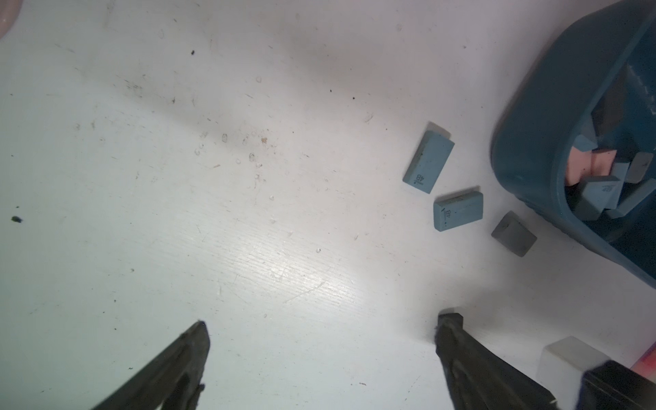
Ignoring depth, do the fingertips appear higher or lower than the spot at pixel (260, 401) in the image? higher
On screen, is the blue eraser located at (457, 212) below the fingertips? no
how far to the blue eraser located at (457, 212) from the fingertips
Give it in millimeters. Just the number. 172
